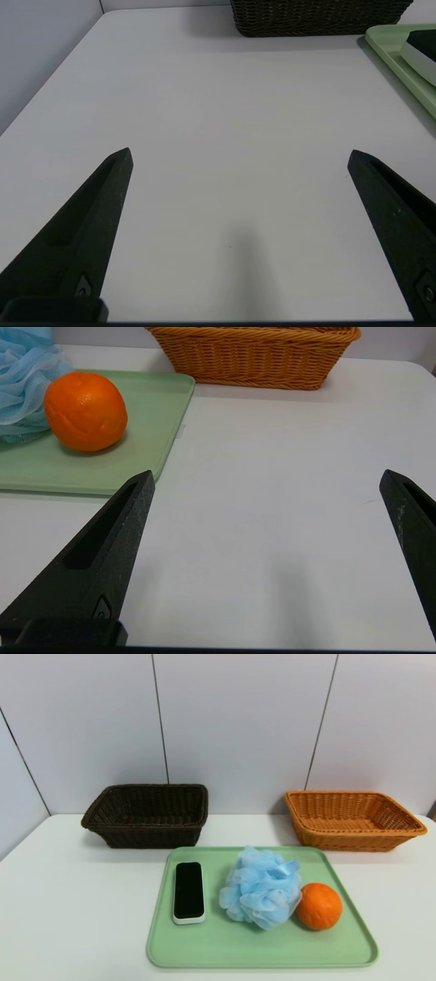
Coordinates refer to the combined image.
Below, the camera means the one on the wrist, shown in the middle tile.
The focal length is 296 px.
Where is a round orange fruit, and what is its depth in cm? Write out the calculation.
Location: (85, 411)
Endpoints: (50, 427), (121, 395)
Size in the image = √((121 − 50)² + (427 − 395)²) = 78 px
Real size ≈ 7.2 cm
Depth = focal length × real size ÷ size in the image = 296 × 7.2 ÷ 78 = 27.3 cm
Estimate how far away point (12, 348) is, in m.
0.265
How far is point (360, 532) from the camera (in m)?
0.245
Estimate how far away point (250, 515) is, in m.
0.255
